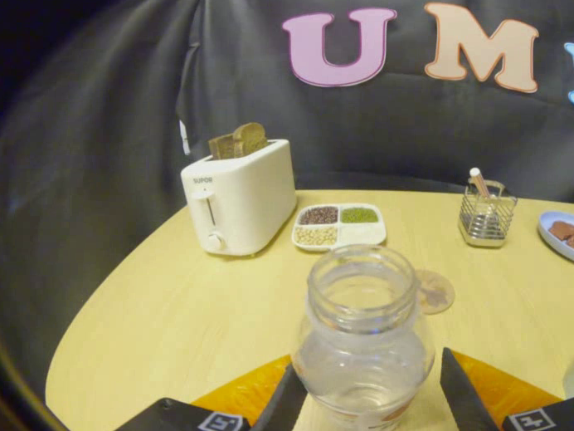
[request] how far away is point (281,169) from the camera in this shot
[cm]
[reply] 46.1
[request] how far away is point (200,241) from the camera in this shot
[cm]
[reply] 41.2
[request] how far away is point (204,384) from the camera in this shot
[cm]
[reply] 22.5
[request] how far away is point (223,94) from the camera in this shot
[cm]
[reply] 70.5
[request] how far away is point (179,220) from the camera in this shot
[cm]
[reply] 58.0
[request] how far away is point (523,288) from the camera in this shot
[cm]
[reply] 25.0
